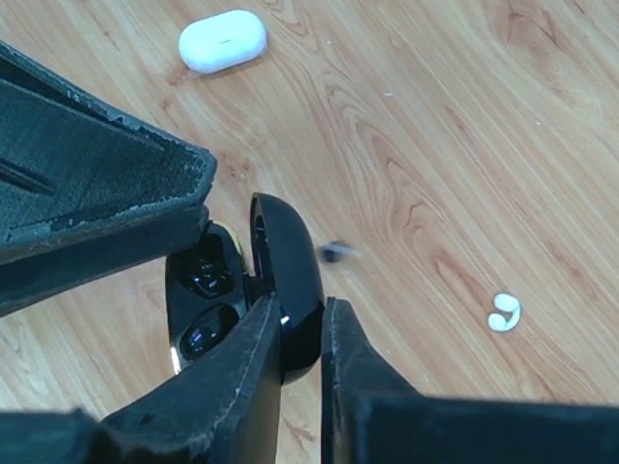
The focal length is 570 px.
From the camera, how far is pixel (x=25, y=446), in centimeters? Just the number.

3.4

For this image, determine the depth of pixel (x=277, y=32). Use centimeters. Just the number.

46.4

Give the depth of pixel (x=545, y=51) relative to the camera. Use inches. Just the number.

19.1

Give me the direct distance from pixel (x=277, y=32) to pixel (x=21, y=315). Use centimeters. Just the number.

28.6

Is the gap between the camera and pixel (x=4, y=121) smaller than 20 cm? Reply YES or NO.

YES

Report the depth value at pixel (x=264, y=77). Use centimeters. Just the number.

45.2

